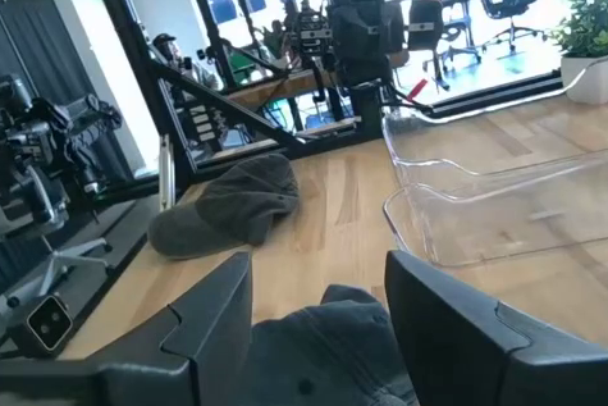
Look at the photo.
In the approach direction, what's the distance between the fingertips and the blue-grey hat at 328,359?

4.3 in

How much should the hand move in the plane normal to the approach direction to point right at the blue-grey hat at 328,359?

0.5 in right / 4.7 in down

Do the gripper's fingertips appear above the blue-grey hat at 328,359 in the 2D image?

yes

